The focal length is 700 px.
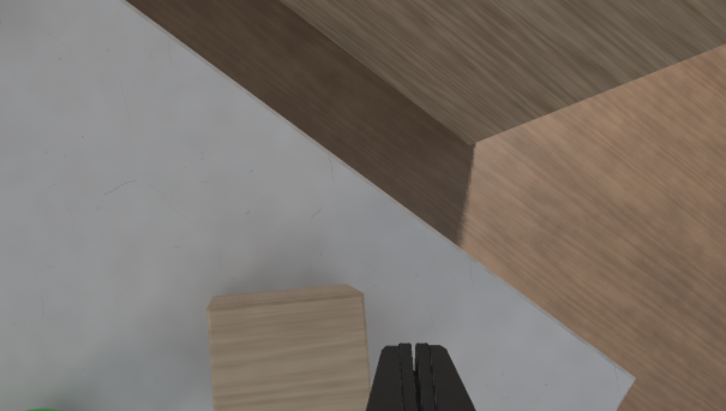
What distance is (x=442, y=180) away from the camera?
1.097 meters

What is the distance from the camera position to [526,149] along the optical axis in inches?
44.17

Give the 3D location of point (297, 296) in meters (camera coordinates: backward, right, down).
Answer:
(-0.273, -0.025, 0.035)

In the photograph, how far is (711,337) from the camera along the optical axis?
3.810ft

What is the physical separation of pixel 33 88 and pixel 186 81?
0.063 meters

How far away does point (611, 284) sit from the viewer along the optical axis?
3.729 feet

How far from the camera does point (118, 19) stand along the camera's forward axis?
0.991ft

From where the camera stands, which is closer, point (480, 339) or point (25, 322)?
point (25, 322)

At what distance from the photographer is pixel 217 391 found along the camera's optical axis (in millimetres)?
253

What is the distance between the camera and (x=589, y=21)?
59.6 centimetres

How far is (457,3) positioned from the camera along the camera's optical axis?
0.715m

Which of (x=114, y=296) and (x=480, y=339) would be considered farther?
(x=480, y=339)

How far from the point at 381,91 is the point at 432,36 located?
0.265 meters

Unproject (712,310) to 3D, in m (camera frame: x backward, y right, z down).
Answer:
(-1.164, 0.578, 0.174)

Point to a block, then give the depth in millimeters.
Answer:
[288, 362], 258 millimeters

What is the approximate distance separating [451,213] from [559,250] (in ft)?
0.616

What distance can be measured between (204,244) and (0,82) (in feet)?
0.355
